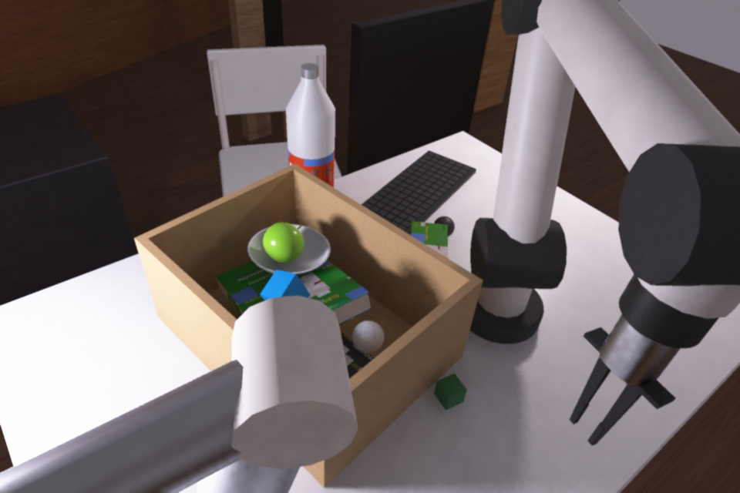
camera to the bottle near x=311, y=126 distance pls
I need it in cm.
About 95.0 cm.

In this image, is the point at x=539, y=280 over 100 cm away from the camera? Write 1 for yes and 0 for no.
0

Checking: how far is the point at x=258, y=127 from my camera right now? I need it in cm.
The camera is 306.4 cm from the point at x=258, y=127.

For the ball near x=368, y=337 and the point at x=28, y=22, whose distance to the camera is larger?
The point at x=28, y=22 lies farther out.

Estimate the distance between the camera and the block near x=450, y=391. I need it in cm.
Looks like 77.6 cm.

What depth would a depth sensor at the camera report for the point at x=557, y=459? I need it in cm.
Roughly 74.1 cm from the viewpoint.

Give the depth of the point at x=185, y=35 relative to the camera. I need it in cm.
410.2 cm from the camera.

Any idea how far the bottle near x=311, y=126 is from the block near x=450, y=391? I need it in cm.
About 50.2 cm, straight-line.

